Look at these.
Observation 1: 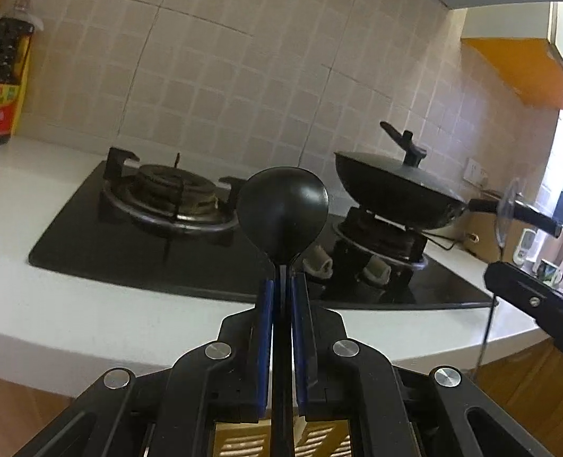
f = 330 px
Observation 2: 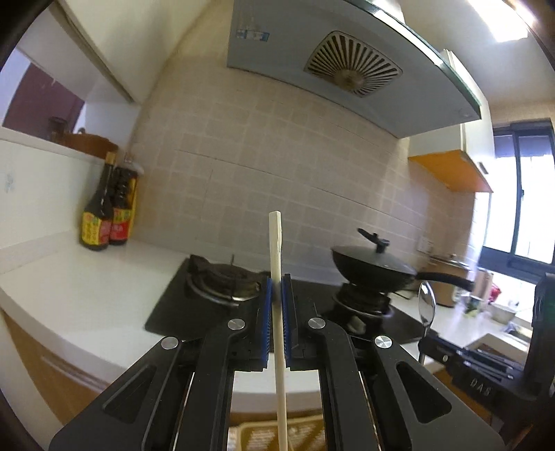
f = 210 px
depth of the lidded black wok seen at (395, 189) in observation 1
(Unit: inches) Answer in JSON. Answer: {"answer_in": 20.7}
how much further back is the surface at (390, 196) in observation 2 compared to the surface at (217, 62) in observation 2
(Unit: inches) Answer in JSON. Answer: {"answer_in": 10.6}
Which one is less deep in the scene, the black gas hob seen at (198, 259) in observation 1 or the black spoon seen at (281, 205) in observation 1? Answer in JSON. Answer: {"answer": "black spoon"}
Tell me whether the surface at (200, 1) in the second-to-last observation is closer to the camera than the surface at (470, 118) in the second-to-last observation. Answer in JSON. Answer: {"answer": true}
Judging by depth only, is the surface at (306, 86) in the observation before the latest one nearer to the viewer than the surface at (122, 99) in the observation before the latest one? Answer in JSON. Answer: {"answer": false}
